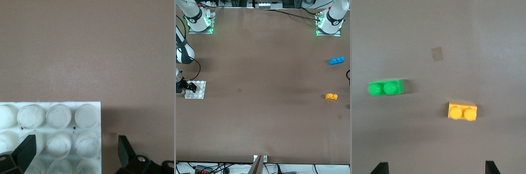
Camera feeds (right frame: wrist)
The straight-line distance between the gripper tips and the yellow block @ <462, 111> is 20.9cm.
